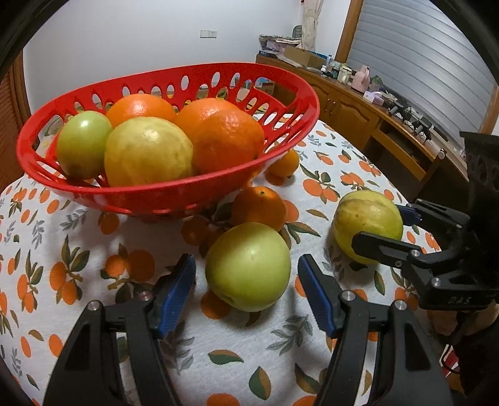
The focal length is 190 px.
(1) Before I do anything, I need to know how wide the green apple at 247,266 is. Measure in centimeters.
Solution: 4.8
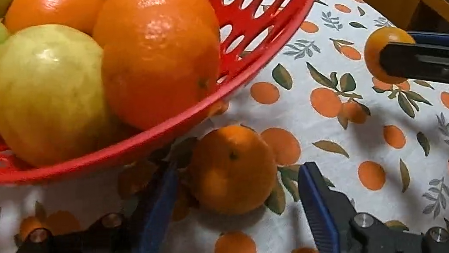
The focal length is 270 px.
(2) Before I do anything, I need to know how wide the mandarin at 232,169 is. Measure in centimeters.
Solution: 4.2
